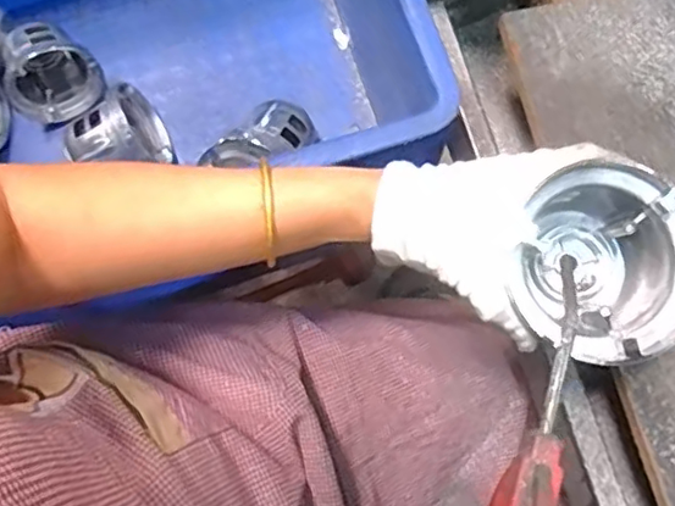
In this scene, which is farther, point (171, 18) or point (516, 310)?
point (171, 18)

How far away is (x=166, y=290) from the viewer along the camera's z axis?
2.120 feet

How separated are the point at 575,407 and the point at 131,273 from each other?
29.7 cm

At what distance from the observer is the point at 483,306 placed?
1.118 feet

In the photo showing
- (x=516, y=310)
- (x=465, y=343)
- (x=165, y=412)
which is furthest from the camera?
(x=465, y=343)

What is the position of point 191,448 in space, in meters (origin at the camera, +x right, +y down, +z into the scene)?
(-0.083, 0.110, 0.410)

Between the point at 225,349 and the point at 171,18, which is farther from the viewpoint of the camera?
the point at 171,18

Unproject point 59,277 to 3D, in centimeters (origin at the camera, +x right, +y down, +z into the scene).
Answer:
(-13.8, 1.1, 34.8)

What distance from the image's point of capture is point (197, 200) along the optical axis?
13.76 inches

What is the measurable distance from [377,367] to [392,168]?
224 millimetres

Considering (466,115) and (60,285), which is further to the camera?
(466,115)

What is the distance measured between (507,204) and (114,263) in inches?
7.92

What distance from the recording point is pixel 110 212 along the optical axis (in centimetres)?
34.0

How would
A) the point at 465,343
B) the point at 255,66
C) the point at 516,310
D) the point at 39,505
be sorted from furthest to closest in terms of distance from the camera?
the point at 255,66 > the point at 465,343 > the point at 516,310 > the point at 39,505

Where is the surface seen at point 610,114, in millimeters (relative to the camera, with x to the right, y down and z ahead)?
(184, -94, 444)

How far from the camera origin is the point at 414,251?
0.350 metres

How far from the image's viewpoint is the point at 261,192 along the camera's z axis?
35.9 cm

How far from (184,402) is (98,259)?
0.414 ft

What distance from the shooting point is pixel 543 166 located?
335 mm

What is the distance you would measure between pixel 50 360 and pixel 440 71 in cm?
30.0

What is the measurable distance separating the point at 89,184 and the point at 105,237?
0.029m

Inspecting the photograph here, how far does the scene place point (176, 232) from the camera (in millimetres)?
351

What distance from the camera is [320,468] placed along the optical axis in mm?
480
